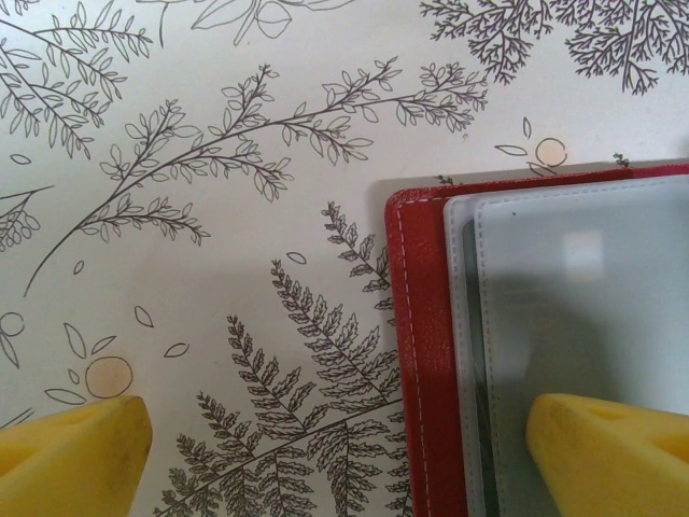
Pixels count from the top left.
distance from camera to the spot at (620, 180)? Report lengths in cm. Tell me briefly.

Looks like 9.6 centimeters.

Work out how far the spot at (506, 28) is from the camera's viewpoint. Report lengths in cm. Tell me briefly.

It's about 10.5 centimeters away.

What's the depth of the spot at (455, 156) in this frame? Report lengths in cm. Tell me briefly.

Somewhere near 10.4 centimeters.

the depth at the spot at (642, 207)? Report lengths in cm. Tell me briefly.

Its depth is about 9.3 centimeters.

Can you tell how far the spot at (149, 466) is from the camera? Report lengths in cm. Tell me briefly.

Close to 10.6 centimeters.

